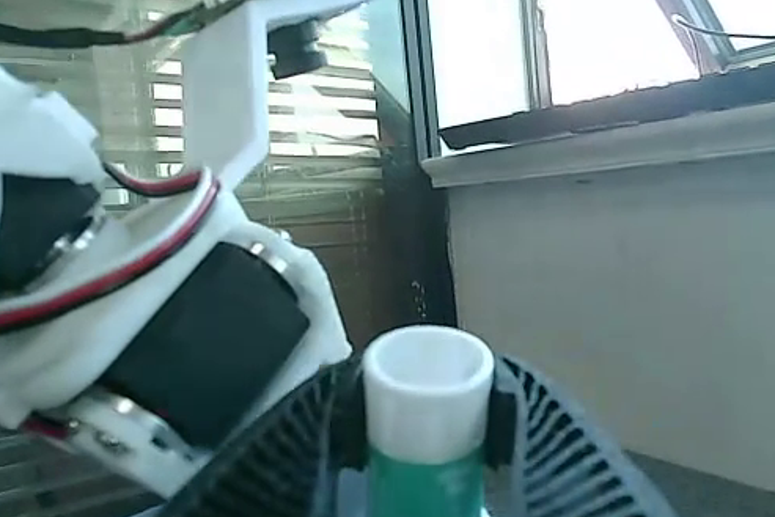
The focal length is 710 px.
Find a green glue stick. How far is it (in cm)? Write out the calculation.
Pixel: (429, 373)
Endpoints: (368, 470), (481, 470)
Size in the image = 481 - 368 = 113 px
Physical size ≈ 1.9 cm
Distance from the camera = focal length × physical size / size in the image = 710 × 1.9 / 113 = 11.9 cm
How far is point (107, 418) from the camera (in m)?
0.129
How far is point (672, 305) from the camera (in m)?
0.563
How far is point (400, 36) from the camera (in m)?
0.779
